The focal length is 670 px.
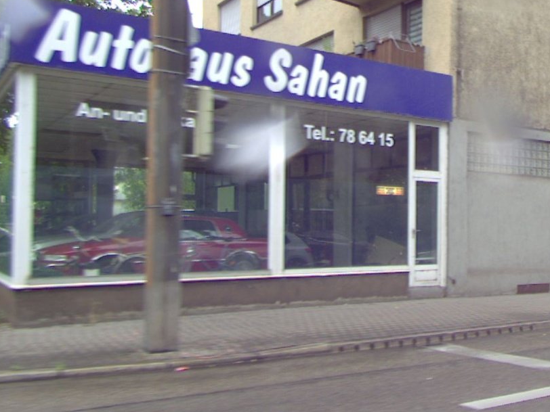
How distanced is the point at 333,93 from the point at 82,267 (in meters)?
5.08

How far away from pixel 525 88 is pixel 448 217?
147 inches

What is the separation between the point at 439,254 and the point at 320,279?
9.57ft

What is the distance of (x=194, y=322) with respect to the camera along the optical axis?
10402 mm

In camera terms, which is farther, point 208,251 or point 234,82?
point 208,251

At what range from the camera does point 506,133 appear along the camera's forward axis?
1440 cm

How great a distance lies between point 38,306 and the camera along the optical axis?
10015mm

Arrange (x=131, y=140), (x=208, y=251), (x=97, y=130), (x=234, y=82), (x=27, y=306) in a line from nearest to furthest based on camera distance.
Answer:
(x=27, y=306), (x=234, y=82), (x=208, y=251), (x=97, y=130), (x=131, y=140)

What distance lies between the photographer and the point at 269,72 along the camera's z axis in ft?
38.0

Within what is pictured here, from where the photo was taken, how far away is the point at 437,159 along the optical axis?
13501 millimetres

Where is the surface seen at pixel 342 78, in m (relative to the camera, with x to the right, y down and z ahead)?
(1.26, -2.26, 12.28)

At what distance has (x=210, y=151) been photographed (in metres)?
8.73

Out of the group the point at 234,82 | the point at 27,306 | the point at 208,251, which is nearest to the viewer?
the point at 27,306

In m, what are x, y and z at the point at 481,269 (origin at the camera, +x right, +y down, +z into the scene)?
(4.50, 1.33, 14.02)

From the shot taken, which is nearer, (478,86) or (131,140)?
(478,86)

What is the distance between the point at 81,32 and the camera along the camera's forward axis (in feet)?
33.6

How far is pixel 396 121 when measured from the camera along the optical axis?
1360 centimetres

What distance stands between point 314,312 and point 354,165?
21.2ft

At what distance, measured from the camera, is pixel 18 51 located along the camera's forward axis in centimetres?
982

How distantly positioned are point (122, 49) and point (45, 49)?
106 cm

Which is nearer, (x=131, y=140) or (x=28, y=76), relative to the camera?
(x=28, y=76)

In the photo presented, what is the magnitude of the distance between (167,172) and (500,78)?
29.2ft

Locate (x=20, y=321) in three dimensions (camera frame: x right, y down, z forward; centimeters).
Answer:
(-344, 153, 992)
